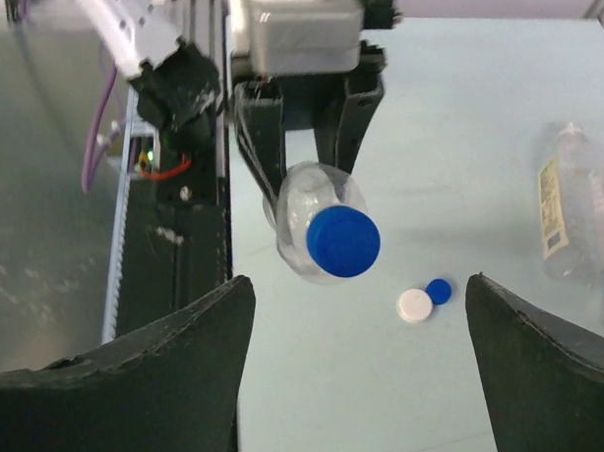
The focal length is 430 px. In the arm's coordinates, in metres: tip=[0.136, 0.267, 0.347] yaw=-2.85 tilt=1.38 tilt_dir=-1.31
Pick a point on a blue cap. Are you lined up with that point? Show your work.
Blue cap: at (343, 235)
Spot straight below the gripper: (319, 398)
Offset right in the picture ≈ -0.004 m
Offset up in the picture ≈ 0.028 m
Picture right, in the arm's axes = (cos(yaw), sin(yaw)) = (cos(-2.85), sin(-2.85)) = (-0.958, -0.287)
Picture up, in the arm's axes = (-sin(yaw), cos(yaw)) = (0.287, -0.958)
Move = offset right × picture right + offset up × picture up = -0.004 × (-0.958, -0.287) + 0.028 × (0.287, -0.958) = (0.012, -0.026) m
Target = tip + move = (0.136, 0.267) + (0.012, -0.026) = (0.148, 0.241) m
Distance to move = √(0.012² + (-0.026)²) = 0.029 m
Lined up (within 0.02 m)? 0.029 ≥ 0.02, so no
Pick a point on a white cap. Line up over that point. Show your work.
White cap: at (413, 300)
Spot straight below the gripper: (319, 398)
Offset right in the picture ≈ 0.106 m
Offset up in the picture ≈ 0.109 m
Picture right, in the arm's axes = (cos(yaw), sin(yaw)) = (cos(-2.85), sin(-2.85)) = (-0.958, -0.287)
Picture up, in the arm's axes = (-sin(yaw), cos(yaw)) = (0.287, -0.958)
Move = offset right × picture right + offset up × picture up = 0.106 × (-0.958, -0.287) + 0.109 × (0.287, -0.958) = (-0.070, -0.135) m
Target = tip + move = (0.136, 0.267) + (-0.070, -0.135) = (0.066, 0.132) m
Distance to move = √((-0.070)² + (-0.135)²) = 0.152 m
Lined up to begin with (within 0.02 m)? 0.152 ≥ 0.02, so no
